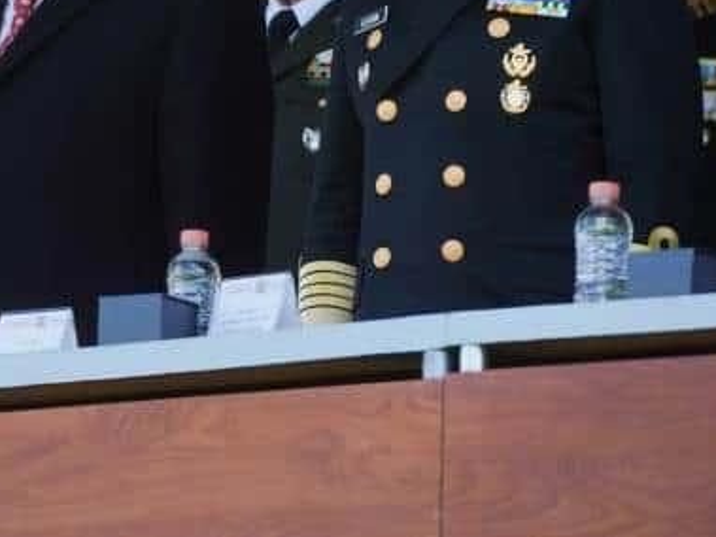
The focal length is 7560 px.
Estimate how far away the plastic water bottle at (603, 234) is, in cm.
1000.8
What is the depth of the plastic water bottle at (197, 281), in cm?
1102.3
